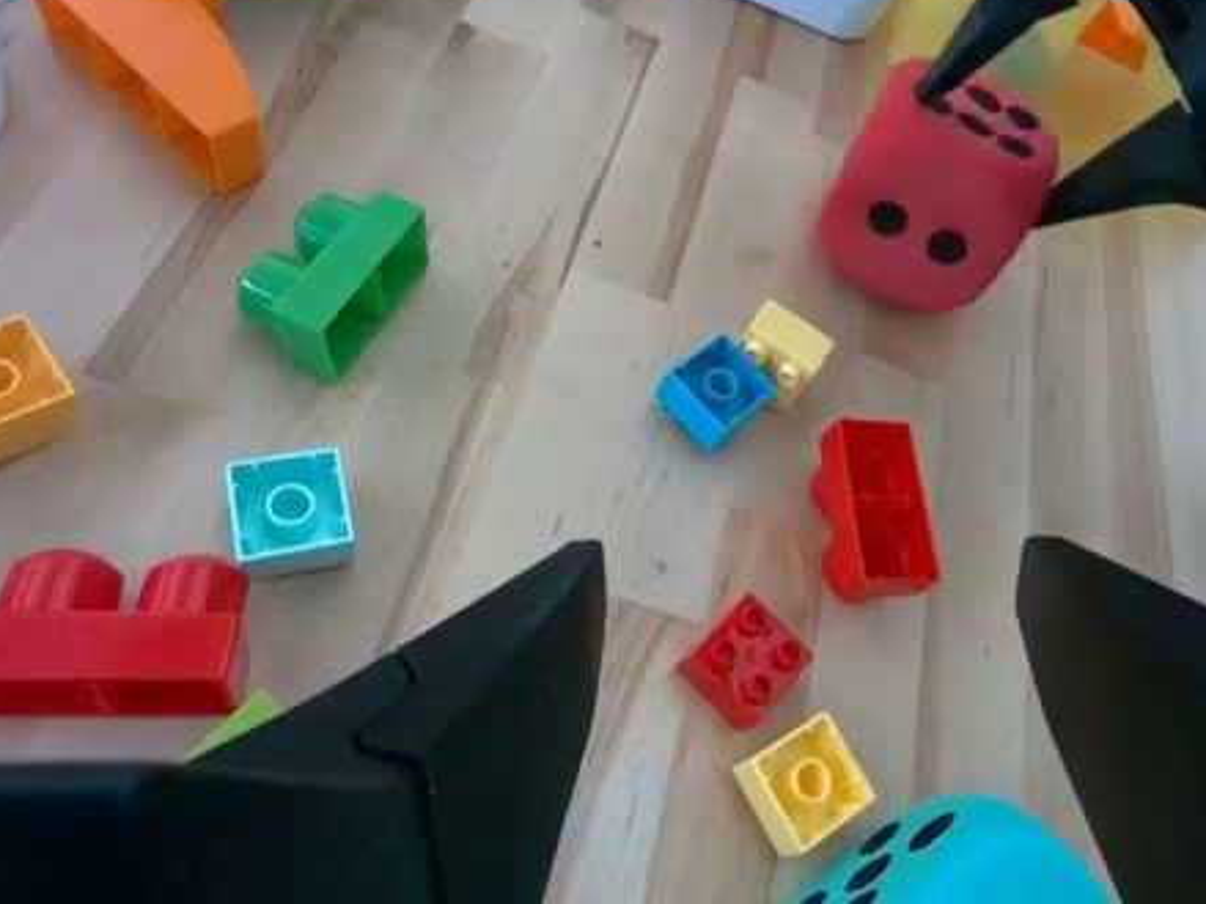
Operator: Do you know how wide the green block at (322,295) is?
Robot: 4.2 centimeters
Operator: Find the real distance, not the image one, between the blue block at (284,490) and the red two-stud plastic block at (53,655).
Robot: 7.0 centimeters
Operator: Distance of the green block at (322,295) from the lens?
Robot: 29.0 centimeters
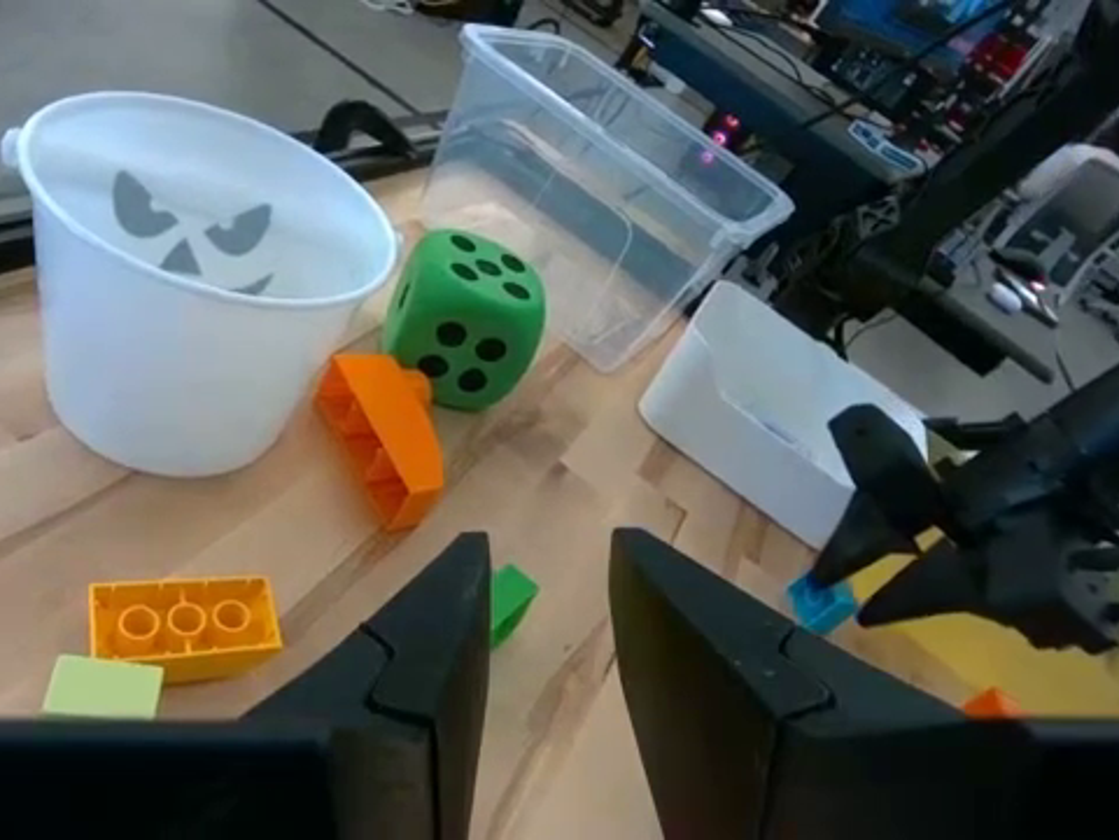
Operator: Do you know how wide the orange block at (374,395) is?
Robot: 4.6 centimeters
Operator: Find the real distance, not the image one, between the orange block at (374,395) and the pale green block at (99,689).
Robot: 19.6 centimeters
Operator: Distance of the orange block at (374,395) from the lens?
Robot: 39.2 centimeters
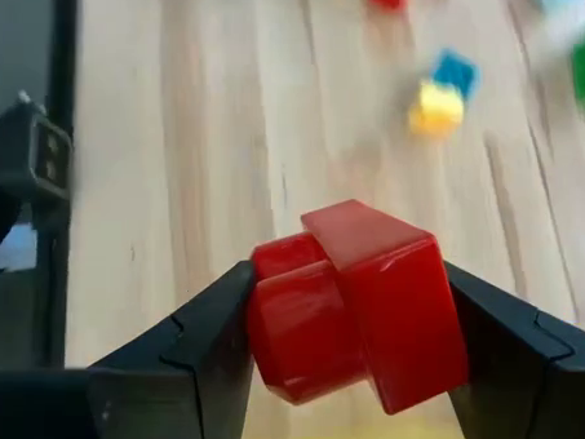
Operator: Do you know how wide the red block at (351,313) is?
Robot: 3.9 centimeters
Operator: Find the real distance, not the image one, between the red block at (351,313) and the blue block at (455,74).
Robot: 30.4 centimeters
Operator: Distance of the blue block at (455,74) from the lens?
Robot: 33.2 centimeters
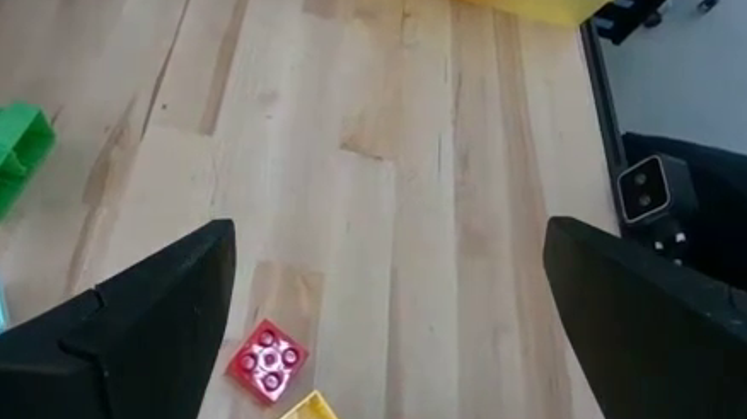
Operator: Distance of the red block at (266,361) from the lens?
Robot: 29.6 centimeters
